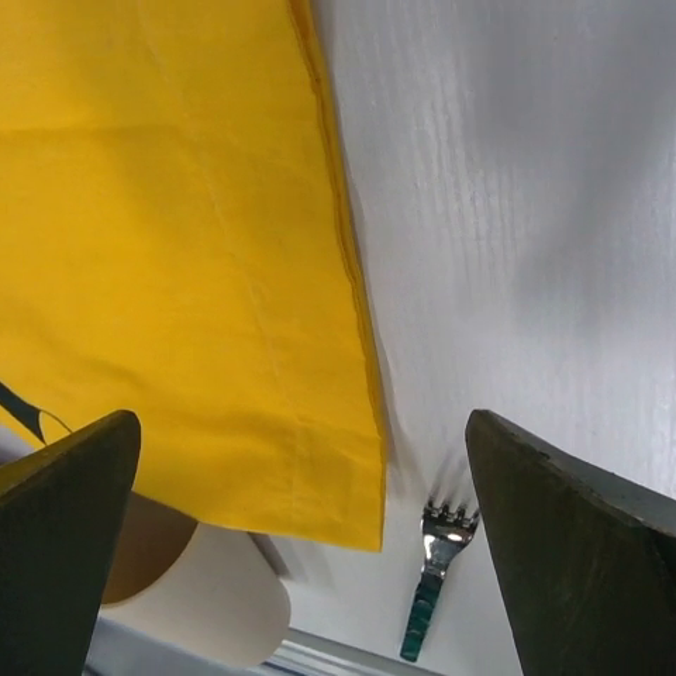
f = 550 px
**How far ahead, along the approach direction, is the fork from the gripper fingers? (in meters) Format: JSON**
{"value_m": 0.014}

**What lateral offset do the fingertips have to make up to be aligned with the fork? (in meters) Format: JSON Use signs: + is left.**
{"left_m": -0.064}

